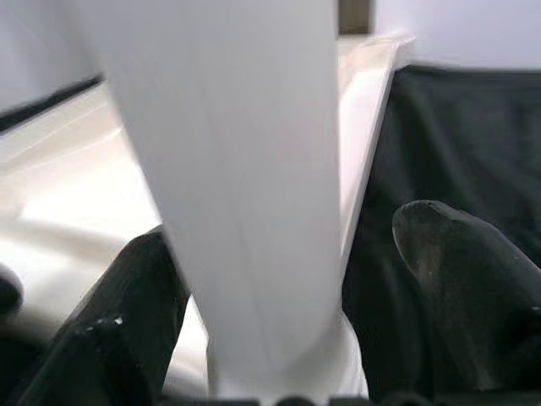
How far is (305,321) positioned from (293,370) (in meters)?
0.01

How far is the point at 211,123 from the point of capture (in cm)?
5.4

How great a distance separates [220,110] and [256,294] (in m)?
0.03

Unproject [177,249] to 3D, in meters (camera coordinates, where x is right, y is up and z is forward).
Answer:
(-0.020, -0.011, 0.071)

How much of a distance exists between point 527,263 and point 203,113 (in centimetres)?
6.6

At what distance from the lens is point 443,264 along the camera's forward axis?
7.5cm

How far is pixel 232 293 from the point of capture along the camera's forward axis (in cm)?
6.7

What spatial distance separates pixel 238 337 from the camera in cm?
7.4

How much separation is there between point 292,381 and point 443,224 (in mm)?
50

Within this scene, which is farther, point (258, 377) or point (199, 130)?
point (258, 377)

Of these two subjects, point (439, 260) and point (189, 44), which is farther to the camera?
point (439, 260)

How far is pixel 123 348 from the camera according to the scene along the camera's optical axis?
0.199 ft

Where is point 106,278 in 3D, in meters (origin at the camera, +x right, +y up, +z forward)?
(-0.033, -0.016, 0.068)

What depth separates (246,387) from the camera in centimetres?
7.7

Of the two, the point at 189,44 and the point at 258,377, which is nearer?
the point at 189,44

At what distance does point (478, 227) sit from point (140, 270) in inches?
2.80

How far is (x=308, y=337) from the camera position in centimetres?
7.6

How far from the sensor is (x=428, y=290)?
0.265ft

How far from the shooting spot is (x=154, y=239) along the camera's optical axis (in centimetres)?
7.4

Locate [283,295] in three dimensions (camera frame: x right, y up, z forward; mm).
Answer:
(2, -18, 64)
